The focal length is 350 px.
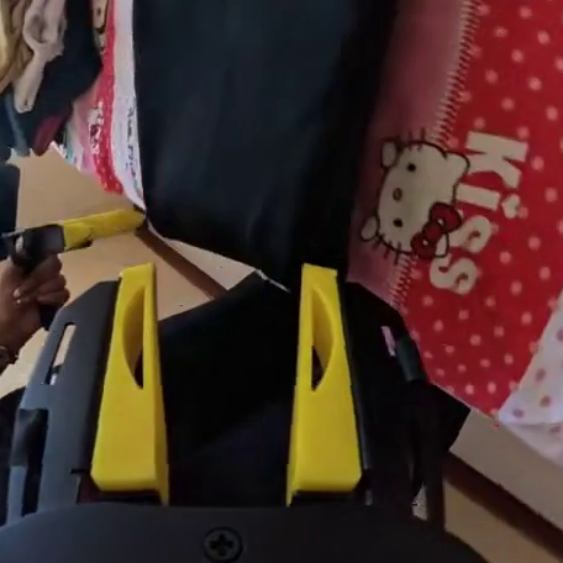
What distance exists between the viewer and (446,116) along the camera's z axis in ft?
0.566

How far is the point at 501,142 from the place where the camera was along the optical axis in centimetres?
15.6

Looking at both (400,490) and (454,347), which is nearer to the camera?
(400,490)

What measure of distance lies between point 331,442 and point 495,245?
158 mm

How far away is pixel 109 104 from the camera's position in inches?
18.51

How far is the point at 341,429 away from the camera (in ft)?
0.235

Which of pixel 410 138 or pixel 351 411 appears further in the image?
pixel 410 138

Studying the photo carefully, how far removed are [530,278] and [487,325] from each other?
0.124ft

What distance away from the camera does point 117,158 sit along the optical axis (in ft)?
1.599

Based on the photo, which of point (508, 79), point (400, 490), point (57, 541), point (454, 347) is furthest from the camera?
point (454, 347)

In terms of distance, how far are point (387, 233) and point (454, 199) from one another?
0.162ft

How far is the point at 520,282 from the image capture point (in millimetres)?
166

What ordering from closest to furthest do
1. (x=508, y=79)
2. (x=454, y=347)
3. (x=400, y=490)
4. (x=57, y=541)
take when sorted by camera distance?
(x=57, y=541), (x=400, y=490), (x=508, y=79), (x=454, y=347)

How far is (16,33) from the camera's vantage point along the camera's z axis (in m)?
0.365

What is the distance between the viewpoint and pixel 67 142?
681 millimetres

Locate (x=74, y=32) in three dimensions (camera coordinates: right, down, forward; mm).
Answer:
(-344, -444, 441)

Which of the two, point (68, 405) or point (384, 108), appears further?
point (384, 108)

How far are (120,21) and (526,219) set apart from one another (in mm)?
547

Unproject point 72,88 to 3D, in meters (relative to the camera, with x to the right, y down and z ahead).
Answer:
(-0.384, -0.373, 0.517)

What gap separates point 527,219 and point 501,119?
0.053 m

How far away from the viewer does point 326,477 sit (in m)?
0.063

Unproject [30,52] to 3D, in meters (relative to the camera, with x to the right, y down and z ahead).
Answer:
(-0.402, -0.390, 0.400)

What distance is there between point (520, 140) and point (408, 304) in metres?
0.119
